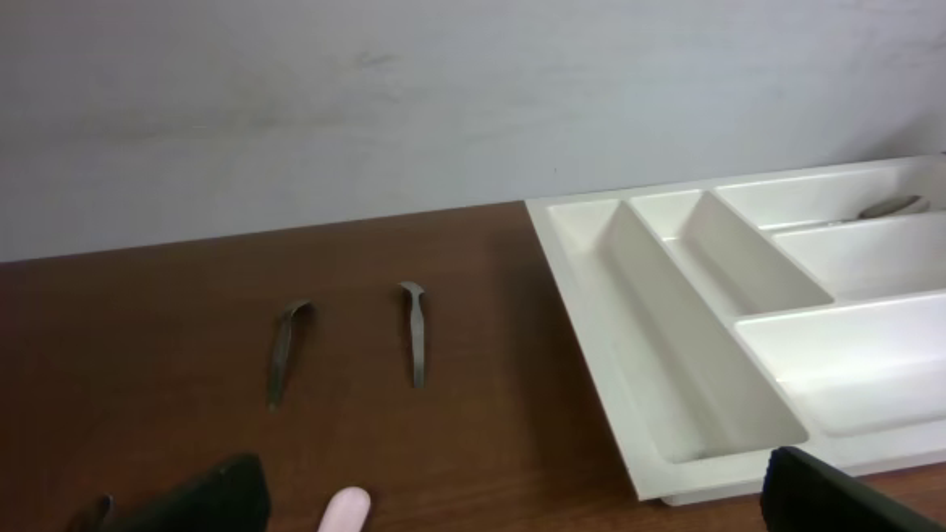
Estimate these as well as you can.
<question>Swiping the pink handle seen at 346,511 toward the gripper: right or left, from the camera's view?</question>
<answer>right</answer>
<question>From the camera's view, to which side is the pink handle seen at 346,511 displaced from the gripper, right or left?</question>
<answer>left</answer>
